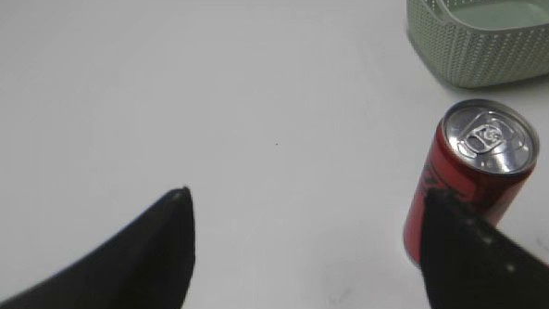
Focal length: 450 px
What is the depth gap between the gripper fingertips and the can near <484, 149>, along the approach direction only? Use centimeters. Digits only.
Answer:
12.8
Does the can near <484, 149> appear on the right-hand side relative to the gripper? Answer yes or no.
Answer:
yes
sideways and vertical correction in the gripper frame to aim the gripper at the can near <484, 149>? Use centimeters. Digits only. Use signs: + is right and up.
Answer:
10.0, -4.1
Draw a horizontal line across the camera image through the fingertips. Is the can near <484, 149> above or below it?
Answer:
above
